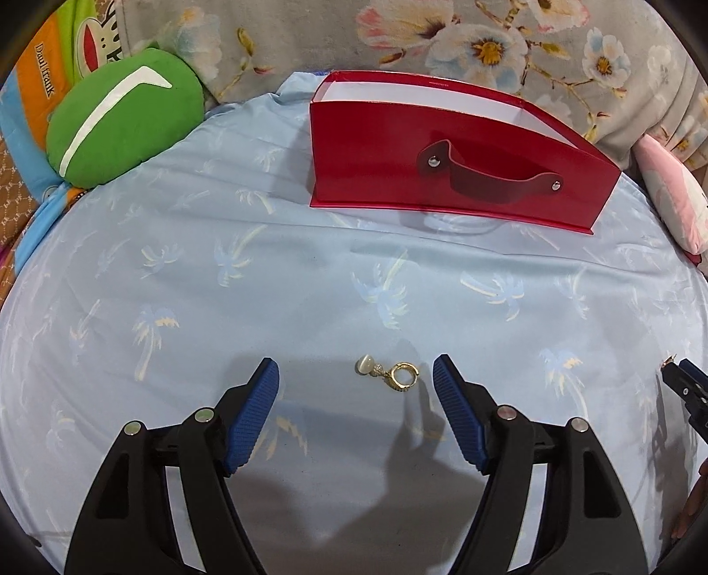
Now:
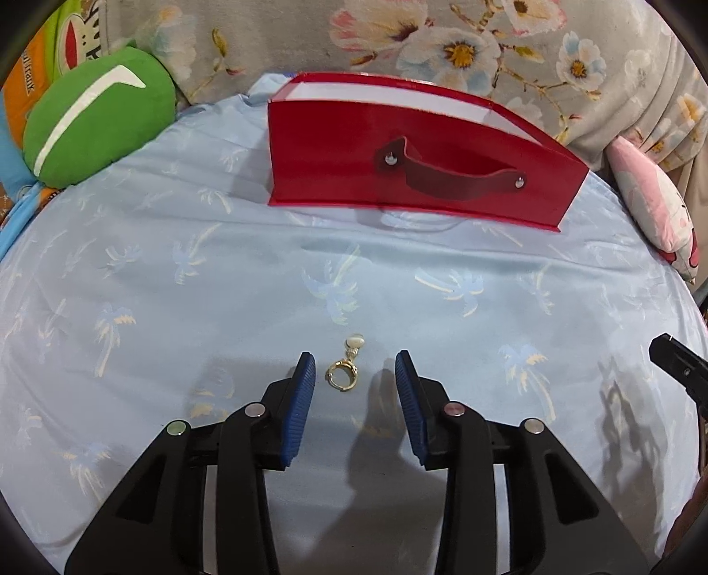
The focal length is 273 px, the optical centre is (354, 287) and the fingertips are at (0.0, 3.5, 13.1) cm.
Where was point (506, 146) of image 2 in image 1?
[544, 149]
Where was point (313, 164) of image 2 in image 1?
[356, 166]
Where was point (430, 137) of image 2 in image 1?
[472, 140]
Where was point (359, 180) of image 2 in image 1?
[402, 182]
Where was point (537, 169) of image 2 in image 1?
[572, 172]
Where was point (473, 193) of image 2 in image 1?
[514, 196]
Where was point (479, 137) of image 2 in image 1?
[518, 140]
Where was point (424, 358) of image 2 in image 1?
[471, 361]
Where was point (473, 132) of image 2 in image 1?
[512, 135]
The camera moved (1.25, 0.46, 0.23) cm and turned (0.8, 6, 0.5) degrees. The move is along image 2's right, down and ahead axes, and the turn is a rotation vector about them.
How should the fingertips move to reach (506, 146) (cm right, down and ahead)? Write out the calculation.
Match in image 1: (544, 149)
Lens distortion: too large to triangulate
Depth by eye ≈ 18.3 cm
Right of the camera ≈ 13.0 cm
Down from the camera ≈ -12.1 cm
From the fingertips = (right, down, depth) - fingertips = (13.0, -12.1, 18.3) - (0.0, 3.5, 13.1) = (13.0, -15.6, 5.2) cm
Between the fingers? no
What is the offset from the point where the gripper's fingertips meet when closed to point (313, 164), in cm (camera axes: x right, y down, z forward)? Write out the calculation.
Match in image 1: (356, 166)
Lens distortion: too large to triangulate
Depth by eye ≈ 19.8 cm
Right of the camera ≈ -3.2 cm
Down from the camera ≈ -9.7 cm
From the fingertips = (right, down, depth) - fingertips = (-3.2, -9.7, 19.8) - (0.0, 3.5, 13.1) = (-3.2, -13.2, 6.7) cm
Between the fingers? no
